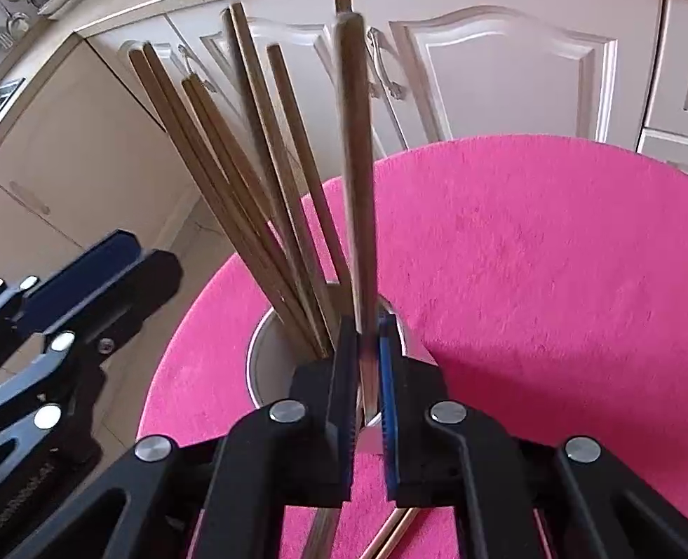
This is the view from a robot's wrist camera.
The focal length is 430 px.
Input: In three-dimensional space, how far apart are pixel (64, 143) and pixel (454, 248)? Measure in metres. Answer in a sentence.
Output: It's about 1.052 m.
Input: Say the depth of pixel (454, 248). Measure in metres. Tell me briefly.
Output: Around 0.311 m.
Input: Estimate depth: pixel (489, 355). Measure in metres. Tell me briefly.
Output: Estimated at 0.270 m.
Input: Which of pixel (527, 421) and pixel (64, 143) is at the front, depth-wise? Answer in a sentence.
Output: That's pixel (527, 421).
Input: Under 0.5 m from the camera, pixel (62, 160)?
Output: Nope.
Input: Say how far pixel (62, 160) is from pixel (527, 421). Measure in metres. Tell me briefly.
Output: 1.148 m or so.
Input: Is pixel (239, 124) nearer the camera than pixel (515, 254) is?
Output: Nope.
